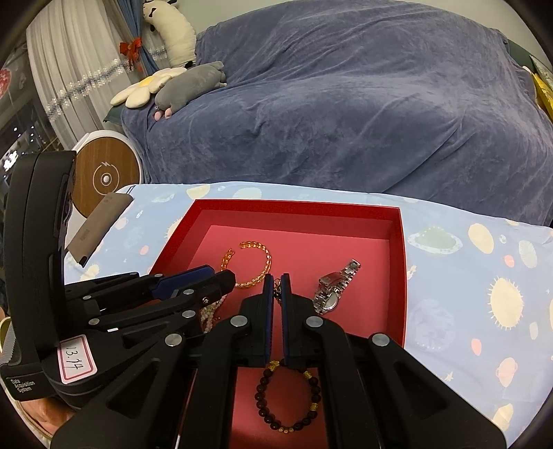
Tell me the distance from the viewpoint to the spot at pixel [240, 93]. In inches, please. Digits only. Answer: 30.9
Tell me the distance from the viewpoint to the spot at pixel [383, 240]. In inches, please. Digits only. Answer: 8.4
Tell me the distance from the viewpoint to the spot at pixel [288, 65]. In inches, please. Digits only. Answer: 32.4
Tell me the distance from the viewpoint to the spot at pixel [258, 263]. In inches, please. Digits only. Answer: 9.2
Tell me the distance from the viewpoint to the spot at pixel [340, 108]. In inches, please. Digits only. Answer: 22.0
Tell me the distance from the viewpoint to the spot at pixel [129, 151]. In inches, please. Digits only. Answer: 35.8
